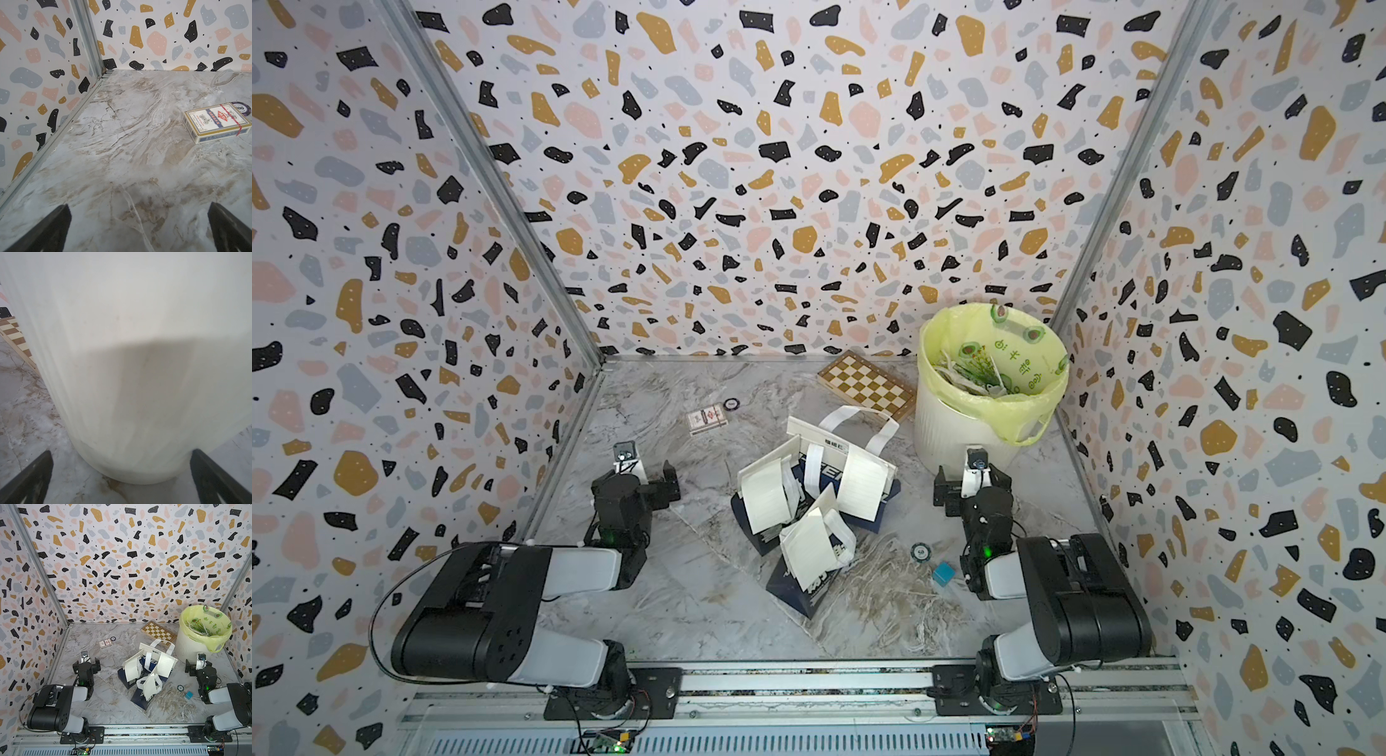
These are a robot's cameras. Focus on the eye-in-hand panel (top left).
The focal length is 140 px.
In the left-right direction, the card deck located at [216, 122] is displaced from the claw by 12.6 cm to the right.
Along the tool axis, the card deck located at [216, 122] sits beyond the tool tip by 15.1 cm.
